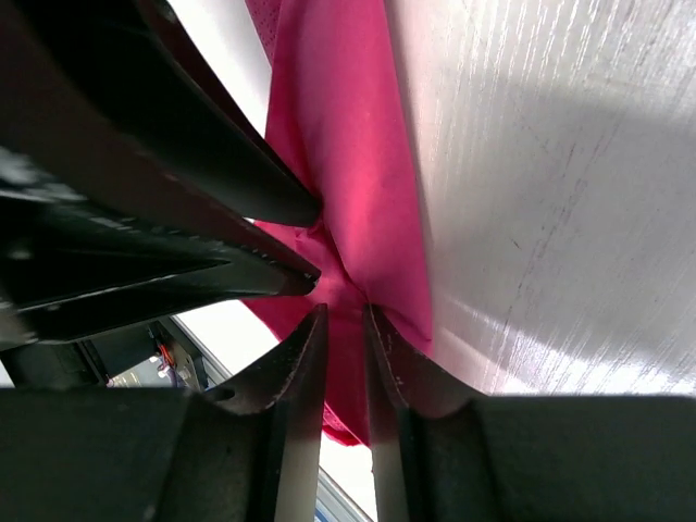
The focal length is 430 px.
is the spot at pixel x=350, y=389 further away than 0.08 meters from cam
a) Yes b) No
Answer: a
Could you estimate how far the spot at pixel x=201, y=422 is from the camera?
a) 0.034 meters b) 0.007 meters c) 0.003 meters d) 0.015 meters
Answer: a
Determine the additional camera distance of the spot at pixel x=226, y=33 over the spot at pixel x=665, y=353.
a) 0.073 meters b) 0.031 meters c) 0.048 meters
Answer: a
How far off is the spot at pixel x=514, y=92 from whoever took this picture?
a) 0.099 meters b) 0.048 meters c) 0.412 meters d) 0.201 meters
Answer: a
Along the viewing direction, how far away is the spot at pixel x=204, y=124?
a) 0.193 meters b) 0.579 meters c) 0.111 meters d) 0.334 meters
Answer: c
how far is the spot at pixel x=201, y=422 from the spot at pixel x=204, y=124 in real life
a) 0.095 meters b) 0.062 meters
Answer: a
Along the viewing direction, how far away is the spot at pixel x=191, y=131?
a) 0.025 meters b) 0.107 meters c) 0.052 meters
Answer: b
Judging from the image, how far is the spot at pixel x=191, y=131 from the spot at pixel x=514, y=92?
a) 0.124 meters b) 0.079 meters c) 0.196 meters
Answer: b
